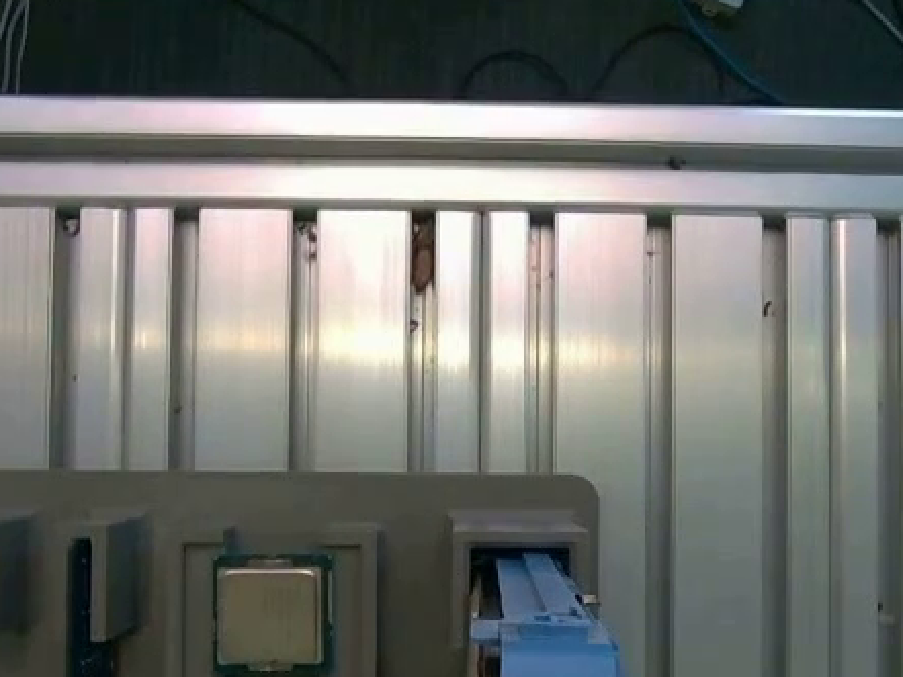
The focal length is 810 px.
- How wide does the processor chip located at (x=269, y=600) measure?
- 3.4cm wide.
